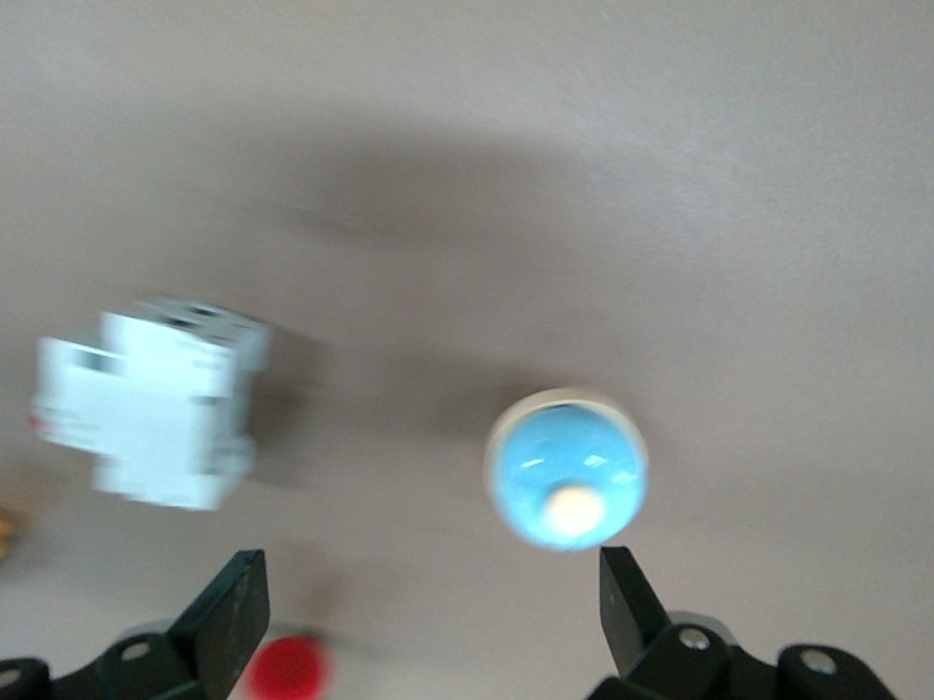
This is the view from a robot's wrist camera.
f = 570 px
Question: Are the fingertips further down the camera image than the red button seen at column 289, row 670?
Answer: no

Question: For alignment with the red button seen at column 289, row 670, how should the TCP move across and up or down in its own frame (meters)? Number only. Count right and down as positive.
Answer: -0.073, 0.100

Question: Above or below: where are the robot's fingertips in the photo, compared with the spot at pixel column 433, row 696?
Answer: above

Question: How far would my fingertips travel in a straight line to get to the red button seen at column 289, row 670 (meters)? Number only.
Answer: 0.153

